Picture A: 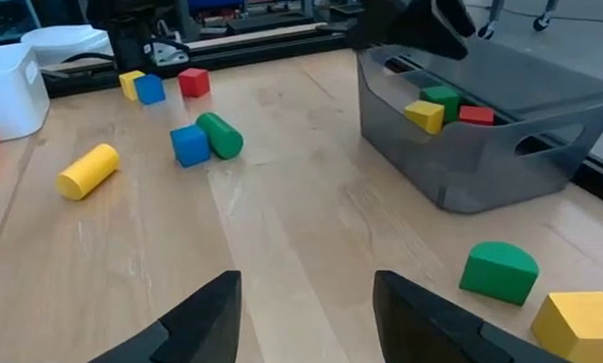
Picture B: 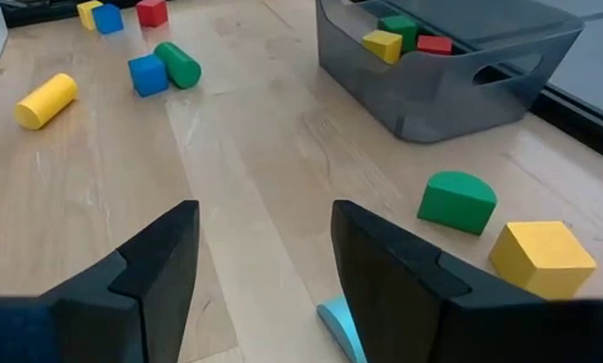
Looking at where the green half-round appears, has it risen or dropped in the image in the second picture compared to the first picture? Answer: Risen
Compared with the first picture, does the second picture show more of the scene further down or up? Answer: Down
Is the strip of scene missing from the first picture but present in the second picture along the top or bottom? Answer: Bottom
